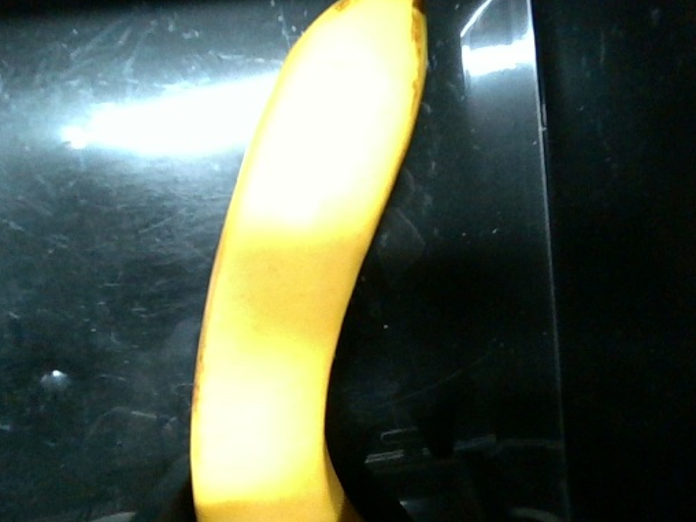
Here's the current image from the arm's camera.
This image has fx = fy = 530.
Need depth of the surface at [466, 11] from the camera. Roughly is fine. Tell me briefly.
About 6 inches.

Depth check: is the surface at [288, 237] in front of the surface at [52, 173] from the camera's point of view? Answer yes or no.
Yes.

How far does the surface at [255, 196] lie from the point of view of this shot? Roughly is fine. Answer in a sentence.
It's about 5 inches away.

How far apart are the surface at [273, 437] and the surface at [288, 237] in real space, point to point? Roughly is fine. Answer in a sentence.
I'd say 2 inches.

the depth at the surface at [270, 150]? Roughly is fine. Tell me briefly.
Looks like 5 inches.

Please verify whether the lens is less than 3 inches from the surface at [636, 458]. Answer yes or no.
No.

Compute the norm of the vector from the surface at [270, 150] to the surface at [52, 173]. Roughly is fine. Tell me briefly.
About 3 inches, straight-line.

